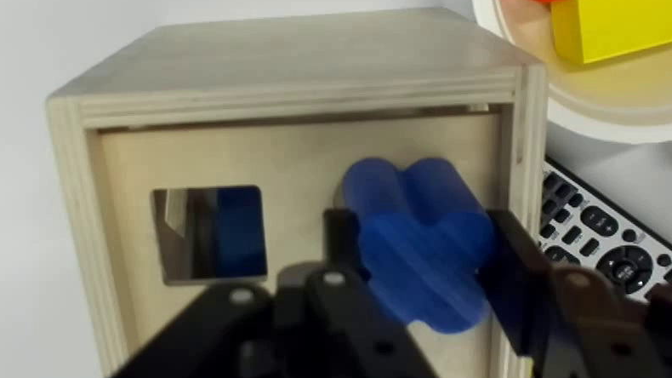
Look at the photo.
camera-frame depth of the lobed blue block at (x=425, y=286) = 15.7 centimeters
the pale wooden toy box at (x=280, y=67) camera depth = 18.7 centimeters
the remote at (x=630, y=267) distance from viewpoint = 33.5 centimeters
